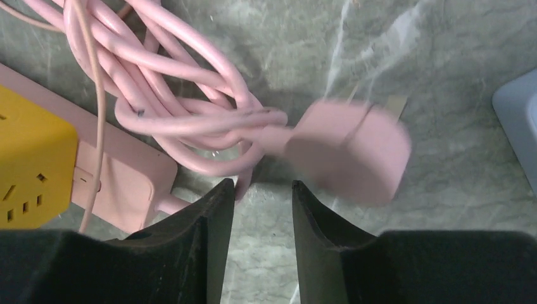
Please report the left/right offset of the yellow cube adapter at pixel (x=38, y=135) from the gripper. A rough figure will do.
left: 0.10 meters
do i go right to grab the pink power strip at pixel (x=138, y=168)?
no
